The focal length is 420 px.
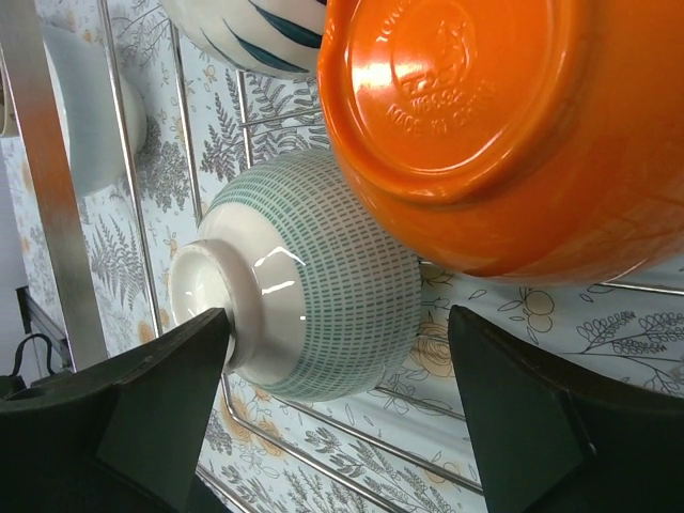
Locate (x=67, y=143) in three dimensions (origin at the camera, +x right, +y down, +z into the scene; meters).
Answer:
(-0.175, -0.075, 0.264)

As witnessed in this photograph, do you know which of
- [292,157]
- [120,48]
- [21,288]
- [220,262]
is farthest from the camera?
[21,288]

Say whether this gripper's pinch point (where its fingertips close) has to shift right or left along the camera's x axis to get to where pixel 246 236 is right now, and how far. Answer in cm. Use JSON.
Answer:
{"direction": "left", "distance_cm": 3.1}

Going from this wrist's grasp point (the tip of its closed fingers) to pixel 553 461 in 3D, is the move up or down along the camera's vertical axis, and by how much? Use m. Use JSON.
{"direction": "down", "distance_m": 0.017}

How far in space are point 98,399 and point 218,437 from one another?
12.57 inches

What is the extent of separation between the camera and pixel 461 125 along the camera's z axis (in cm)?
7.6

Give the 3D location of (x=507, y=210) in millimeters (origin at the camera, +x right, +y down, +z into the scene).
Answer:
(31, -10, 80)

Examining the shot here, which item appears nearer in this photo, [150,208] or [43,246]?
[150,208]

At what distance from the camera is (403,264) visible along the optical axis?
146 millimetres

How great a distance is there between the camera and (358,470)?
244mm

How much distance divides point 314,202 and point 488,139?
77 mm

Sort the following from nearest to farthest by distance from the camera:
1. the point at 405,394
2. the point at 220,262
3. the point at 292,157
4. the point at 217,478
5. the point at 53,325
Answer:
the point at 220,262 → the point at 292,157 → the point at 405,394 → the point at 217,478 → the point at 53,325

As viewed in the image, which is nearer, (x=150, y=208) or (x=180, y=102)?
(x=180, y=102)

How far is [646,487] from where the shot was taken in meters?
0.06

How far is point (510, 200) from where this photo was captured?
7.8 centimetres

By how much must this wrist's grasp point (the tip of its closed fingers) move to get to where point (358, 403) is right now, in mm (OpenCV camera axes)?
(10, 60, 83)

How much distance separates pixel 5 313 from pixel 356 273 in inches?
34.66

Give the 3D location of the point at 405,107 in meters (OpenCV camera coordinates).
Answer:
(0.013, -0.031, 0.084)

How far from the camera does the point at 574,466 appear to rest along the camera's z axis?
6.8cm

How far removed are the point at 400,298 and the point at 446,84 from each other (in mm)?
83

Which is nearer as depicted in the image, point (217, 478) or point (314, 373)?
point (314, 373)

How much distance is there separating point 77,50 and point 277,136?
0.506ft

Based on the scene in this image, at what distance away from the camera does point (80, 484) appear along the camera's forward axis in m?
0.07

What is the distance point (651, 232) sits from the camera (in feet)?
0.26

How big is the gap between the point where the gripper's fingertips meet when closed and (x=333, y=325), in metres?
0.01

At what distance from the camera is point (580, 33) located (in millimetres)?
60

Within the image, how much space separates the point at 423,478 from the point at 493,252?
0.17 m
